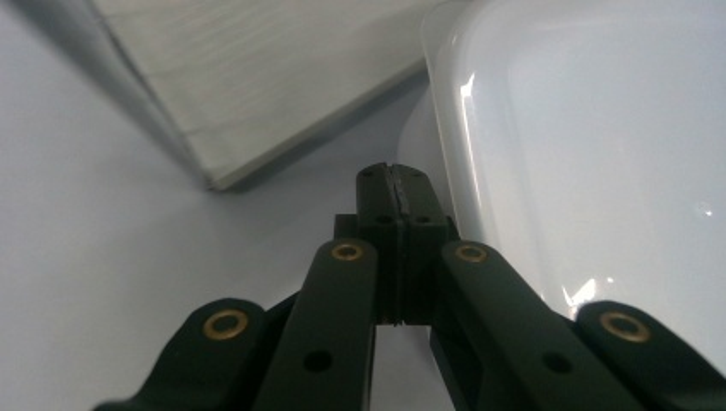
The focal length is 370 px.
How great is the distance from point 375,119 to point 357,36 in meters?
0.030

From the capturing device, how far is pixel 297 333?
0.056m

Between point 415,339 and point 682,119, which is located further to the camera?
point 682,119

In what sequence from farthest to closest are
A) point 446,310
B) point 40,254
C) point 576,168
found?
point 576,168
point 40,254
point 446,310

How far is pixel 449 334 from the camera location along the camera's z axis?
7.7 centimetres

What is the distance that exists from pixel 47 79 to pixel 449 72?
0.147 metres

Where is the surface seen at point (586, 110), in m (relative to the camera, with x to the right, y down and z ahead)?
(0.099, -0.041, 0.162)

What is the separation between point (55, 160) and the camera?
0.404 ft

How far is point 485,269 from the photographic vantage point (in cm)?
7.3

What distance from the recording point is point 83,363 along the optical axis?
0.360 feet

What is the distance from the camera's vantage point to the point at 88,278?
11.6cm

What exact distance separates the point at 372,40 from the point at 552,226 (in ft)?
0.321

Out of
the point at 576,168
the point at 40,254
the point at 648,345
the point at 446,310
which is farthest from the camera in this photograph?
the point at 576,168

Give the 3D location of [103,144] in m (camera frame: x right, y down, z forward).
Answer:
(-0.089, -0.021, 0.127)

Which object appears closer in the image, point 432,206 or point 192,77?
point 432,206

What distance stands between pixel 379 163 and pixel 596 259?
9.6cm

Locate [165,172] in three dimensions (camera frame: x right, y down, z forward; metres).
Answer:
(-0.068, -0.011, 0.128)

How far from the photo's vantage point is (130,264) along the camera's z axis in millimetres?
119

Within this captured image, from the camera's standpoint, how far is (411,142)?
0.461 ft

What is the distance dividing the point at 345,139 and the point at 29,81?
4.37 inches

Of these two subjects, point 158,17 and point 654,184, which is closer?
point 158,17

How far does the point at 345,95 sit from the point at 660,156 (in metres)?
0.142

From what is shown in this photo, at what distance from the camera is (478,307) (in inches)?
2.44
